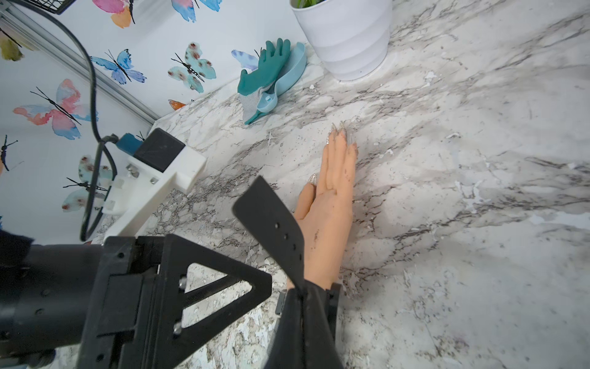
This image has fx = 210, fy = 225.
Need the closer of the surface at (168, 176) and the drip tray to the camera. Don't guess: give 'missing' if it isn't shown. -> missing
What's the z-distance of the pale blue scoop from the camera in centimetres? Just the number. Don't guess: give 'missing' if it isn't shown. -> 38.1
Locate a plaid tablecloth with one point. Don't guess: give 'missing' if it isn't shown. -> missing
